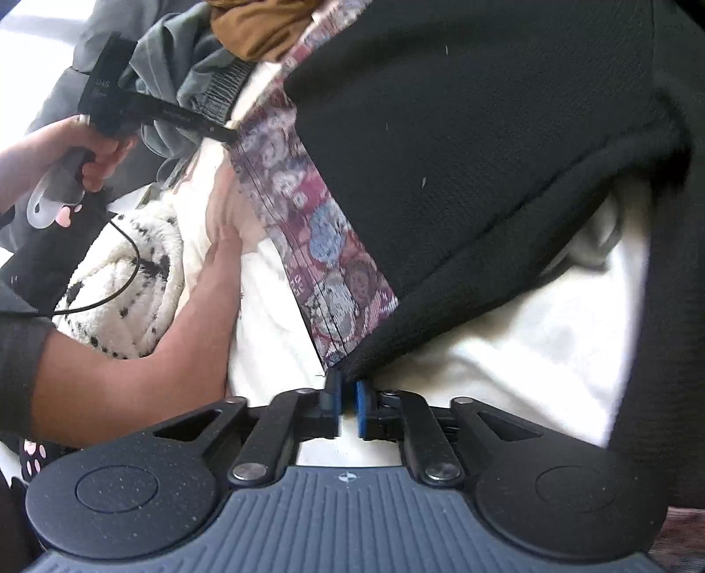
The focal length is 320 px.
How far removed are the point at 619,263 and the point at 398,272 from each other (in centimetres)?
9.5

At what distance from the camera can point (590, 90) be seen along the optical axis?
8.3 cm

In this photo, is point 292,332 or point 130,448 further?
point 292,332

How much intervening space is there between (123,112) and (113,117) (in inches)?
0.43

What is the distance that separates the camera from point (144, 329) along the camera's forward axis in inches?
14.52

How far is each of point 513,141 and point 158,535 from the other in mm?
159

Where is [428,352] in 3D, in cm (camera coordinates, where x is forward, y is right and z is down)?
(13.4, 3.3, 2.2)

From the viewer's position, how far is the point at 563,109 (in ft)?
0.31

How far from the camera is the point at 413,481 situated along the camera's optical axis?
5.5 centimetres

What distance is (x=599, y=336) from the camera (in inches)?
3.31

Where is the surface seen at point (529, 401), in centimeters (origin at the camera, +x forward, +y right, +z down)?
(10.0, 6.4, 3.6)

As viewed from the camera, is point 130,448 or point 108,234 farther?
point 108,234

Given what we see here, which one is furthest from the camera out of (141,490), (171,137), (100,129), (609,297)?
(171,137)

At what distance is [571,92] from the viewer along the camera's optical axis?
9.0 cm

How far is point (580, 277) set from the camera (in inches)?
3.64

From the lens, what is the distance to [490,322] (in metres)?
0.12

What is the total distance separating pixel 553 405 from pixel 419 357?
6.1cm

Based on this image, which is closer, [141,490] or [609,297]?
[141,490]

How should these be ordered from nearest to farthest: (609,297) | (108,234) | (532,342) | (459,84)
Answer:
(609,297)
(532,342)
(459,84)
(108,234)

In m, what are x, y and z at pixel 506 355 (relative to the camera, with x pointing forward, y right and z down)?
(0.110, 0.057, 0.020)

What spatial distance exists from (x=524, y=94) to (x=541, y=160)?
3.7 cm

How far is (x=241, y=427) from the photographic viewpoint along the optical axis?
0.08m

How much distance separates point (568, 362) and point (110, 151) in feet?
1.19
